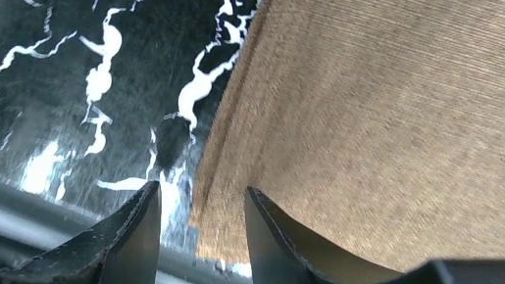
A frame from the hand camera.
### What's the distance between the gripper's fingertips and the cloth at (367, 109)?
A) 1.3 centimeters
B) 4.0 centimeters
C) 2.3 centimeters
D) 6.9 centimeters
D

